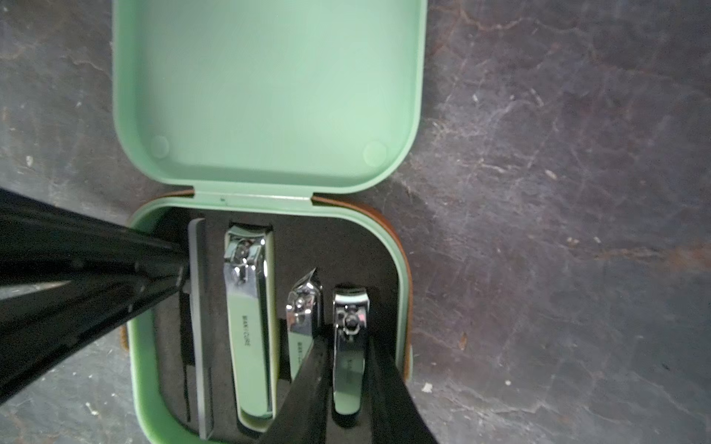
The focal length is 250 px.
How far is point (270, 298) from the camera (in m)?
0.099
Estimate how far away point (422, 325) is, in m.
0.105
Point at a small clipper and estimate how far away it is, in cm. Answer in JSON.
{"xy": [351, 302], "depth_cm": 9.3}
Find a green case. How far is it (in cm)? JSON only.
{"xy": [267, 96], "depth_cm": 9.3}
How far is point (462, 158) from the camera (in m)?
0.093
